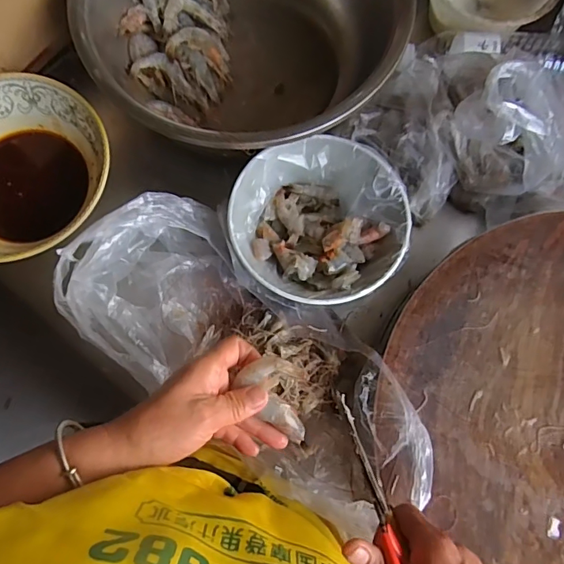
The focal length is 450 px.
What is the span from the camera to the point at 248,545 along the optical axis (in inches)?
9.72

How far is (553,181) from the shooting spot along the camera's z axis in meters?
0.517

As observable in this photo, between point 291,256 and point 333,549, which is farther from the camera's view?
point 291,256

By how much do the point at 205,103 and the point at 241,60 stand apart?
0.286ft

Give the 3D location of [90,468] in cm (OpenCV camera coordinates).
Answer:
(-12.2, 11.9, 27.3)

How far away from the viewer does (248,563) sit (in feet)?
0.771

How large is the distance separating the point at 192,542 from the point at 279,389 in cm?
22.6

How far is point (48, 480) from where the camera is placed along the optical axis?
266 mm

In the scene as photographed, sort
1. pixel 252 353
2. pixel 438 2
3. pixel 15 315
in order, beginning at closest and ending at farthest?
pixel 252 353 → pixel 438 2 → pixel 15 315

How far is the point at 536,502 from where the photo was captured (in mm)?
424

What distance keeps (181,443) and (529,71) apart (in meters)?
0.435

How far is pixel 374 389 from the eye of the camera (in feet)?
1.441

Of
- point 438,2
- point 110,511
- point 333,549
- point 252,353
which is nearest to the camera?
point 110,511

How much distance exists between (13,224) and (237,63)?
417 millimetres

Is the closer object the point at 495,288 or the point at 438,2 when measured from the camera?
the point at 495,288

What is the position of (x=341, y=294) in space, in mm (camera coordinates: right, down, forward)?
(59, 14, 468)

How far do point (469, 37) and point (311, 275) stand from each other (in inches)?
14.07

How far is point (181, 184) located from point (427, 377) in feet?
1.629

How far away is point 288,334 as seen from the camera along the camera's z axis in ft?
1.556

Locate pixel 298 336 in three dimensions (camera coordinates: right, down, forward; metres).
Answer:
(0.016, 0.059, 0.476)

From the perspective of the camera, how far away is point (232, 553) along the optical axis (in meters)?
0.238

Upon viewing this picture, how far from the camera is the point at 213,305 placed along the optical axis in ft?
1.671

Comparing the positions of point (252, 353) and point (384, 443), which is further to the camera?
point (384, 443)
